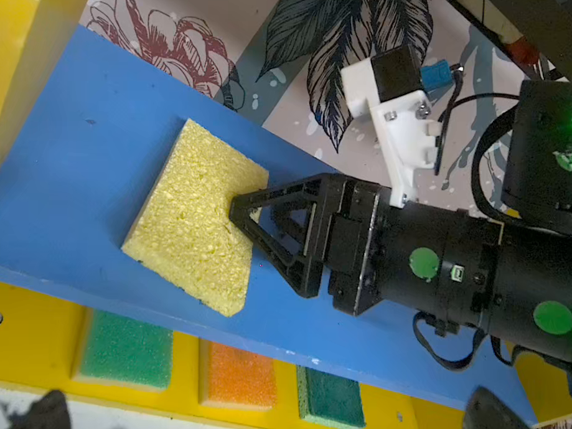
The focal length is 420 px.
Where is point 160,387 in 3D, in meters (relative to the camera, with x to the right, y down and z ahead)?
(-0.097, 0.123, 0.335)

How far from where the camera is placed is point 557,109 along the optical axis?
0.19 meters

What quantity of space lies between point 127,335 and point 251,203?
0.15 m

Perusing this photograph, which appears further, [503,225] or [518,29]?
[518,29]

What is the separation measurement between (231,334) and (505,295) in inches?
5.83

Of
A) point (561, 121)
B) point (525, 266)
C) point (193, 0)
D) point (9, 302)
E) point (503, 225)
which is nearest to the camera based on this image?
point (561, 121)

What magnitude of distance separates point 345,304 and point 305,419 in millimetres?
236

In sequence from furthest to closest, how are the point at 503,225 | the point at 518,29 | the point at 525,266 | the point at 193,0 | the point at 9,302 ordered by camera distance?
the point at 193,0, the point at 518,29, the point at 9,302, the point at 503,225, the point at 525,266

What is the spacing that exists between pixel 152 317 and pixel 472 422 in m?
0.18

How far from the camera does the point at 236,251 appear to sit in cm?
27.2

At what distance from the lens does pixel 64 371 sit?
0.31 meters

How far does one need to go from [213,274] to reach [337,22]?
0.40 m

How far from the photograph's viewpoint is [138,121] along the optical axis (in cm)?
29.6

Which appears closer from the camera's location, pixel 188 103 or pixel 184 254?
pixel 184 254

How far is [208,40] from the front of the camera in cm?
52.6

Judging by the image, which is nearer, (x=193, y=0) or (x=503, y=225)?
(x=503, y=225)

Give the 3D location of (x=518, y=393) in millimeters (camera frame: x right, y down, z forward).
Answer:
(222, 158, 436)

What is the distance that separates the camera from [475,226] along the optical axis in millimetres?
233

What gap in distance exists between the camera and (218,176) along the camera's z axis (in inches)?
11.69

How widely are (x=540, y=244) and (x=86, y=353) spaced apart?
0.30 meters

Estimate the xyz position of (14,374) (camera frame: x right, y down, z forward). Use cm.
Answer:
(-18.5, 10.1, 28.9)

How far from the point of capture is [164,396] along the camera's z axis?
34.9 centimetres

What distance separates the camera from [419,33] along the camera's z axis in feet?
1.84
